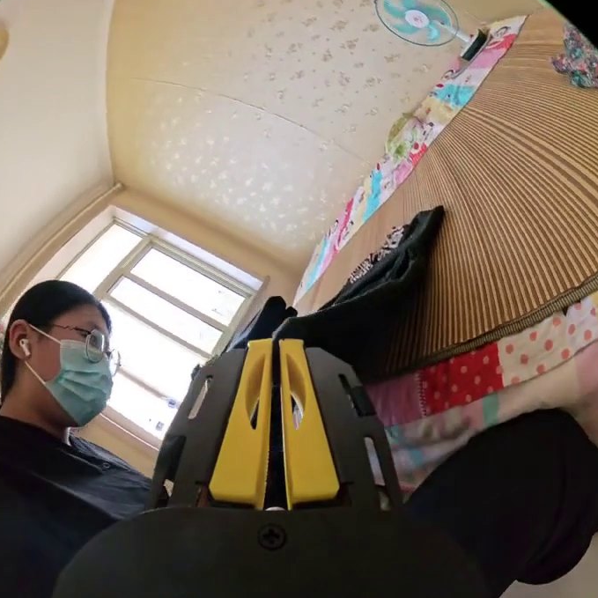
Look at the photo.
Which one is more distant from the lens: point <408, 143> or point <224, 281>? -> point <224, 281>
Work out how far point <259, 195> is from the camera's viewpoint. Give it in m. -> 2.27
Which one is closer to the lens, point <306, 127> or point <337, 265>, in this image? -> point <337, 265>
